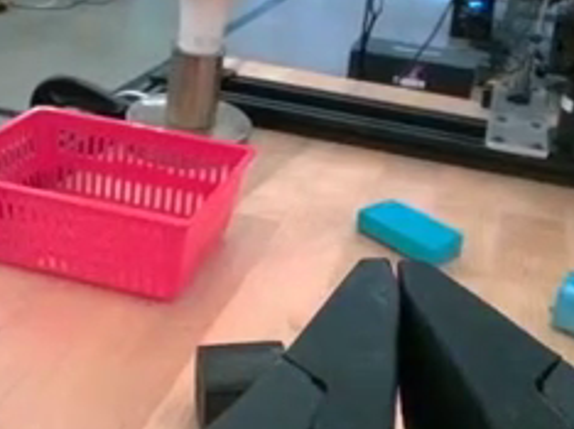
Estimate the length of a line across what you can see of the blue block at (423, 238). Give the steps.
Real size ≈ 6.6 cm
Edges: (364, 209), (456, 255)
Apparent size = √((456 − 364)² + (255 − 209)²) = 103 px
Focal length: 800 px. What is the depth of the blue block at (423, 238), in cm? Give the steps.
Depth = focal length × real size ÷ apparent size = 800 × 6.6 ÷ 103 = 51.3 cm
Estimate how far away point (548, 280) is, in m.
0.490
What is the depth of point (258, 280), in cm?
45.6
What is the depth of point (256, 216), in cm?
52.9
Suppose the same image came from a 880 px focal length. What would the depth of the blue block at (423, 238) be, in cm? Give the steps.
Depth = focal length × real size ÷ apparent size = 880 × 6.6 ÷ 103 = 56.4 cm
